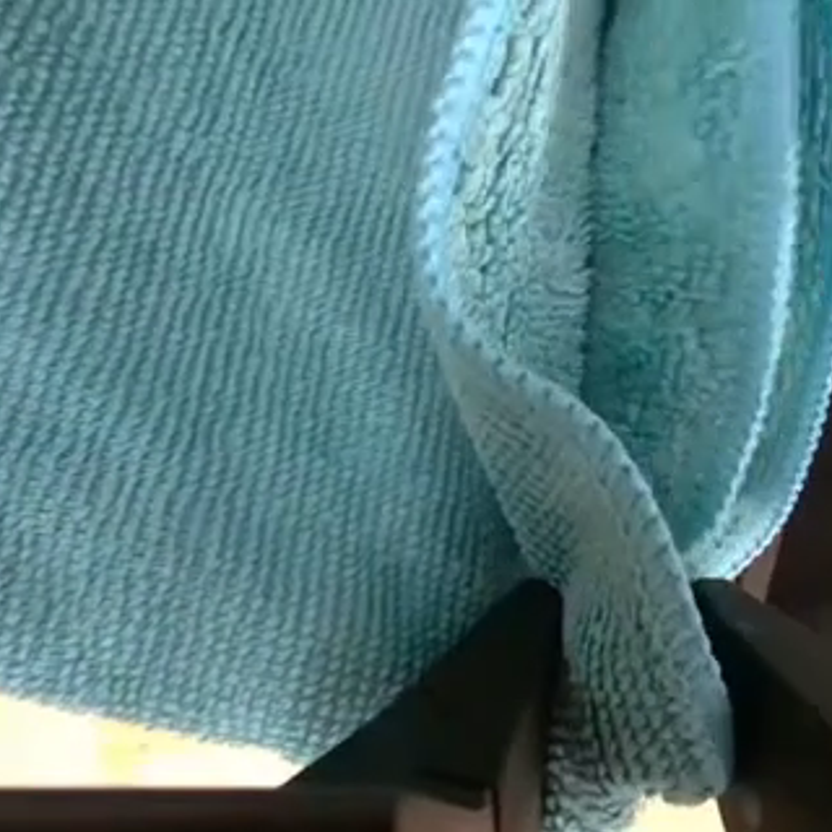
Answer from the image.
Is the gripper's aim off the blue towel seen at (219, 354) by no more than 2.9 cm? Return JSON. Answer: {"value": false}
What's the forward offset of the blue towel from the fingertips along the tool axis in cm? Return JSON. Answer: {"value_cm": 1.4}
